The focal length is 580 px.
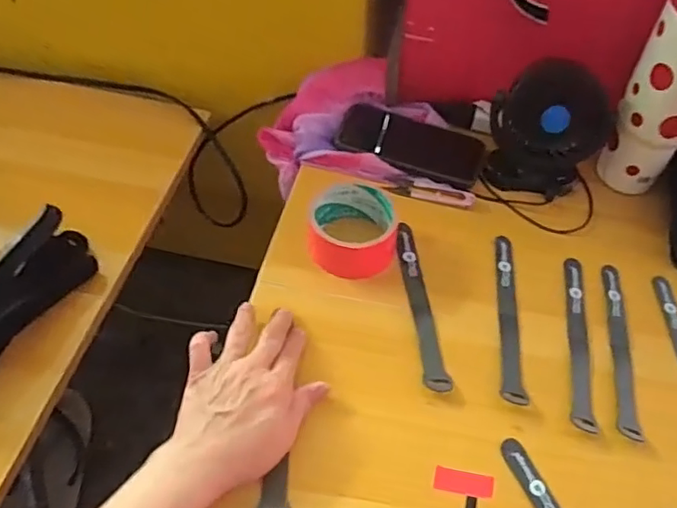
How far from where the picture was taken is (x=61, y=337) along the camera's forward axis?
0.618m

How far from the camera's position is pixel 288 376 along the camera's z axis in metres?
0.476

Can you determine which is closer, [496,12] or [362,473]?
[362,473]

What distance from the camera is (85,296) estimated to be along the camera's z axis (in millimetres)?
630

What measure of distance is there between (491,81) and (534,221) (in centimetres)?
18.2

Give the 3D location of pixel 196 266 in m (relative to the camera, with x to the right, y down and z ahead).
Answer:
(-0.261, 0.028, 1.144)

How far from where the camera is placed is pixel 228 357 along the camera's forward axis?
47.8 centimetres

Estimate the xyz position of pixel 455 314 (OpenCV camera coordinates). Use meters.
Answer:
(0.114, 0.059, 0.543)

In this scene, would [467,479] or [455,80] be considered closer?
[467,479]

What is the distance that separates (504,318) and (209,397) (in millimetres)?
277

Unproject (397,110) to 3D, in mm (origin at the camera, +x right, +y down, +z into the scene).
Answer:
(74, -170, 710)

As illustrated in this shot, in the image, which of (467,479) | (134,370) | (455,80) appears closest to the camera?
(467,479)

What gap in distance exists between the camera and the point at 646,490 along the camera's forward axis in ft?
1.423

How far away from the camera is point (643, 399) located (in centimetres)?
48.6

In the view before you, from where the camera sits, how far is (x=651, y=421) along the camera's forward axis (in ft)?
1.552

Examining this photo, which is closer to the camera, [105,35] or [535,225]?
[535,225]

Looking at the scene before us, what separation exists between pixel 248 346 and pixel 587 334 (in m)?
0.316

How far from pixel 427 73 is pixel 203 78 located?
0.393 metres

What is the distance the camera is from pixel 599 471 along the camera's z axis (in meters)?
0.445

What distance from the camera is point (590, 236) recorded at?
1.995 ft

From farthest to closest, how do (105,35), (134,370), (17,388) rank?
(134,370), (105,35), (17,388)

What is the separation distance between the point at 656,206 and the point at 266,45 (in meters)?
0.618

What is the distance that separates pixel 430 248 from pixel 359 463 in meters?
0.235
